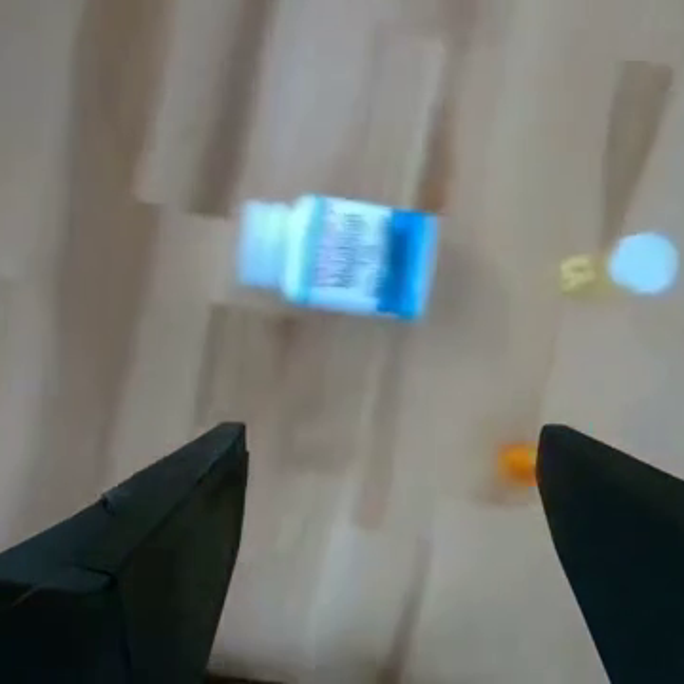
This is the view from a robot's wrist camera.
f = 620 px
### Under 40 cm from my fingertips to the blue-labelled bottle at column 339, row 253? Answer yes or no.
yes

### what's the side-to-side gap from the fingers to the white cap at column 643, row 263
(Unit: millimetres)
115 mm to the right

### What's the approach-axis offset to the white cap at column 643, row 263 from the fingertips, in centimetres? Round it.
16 cm

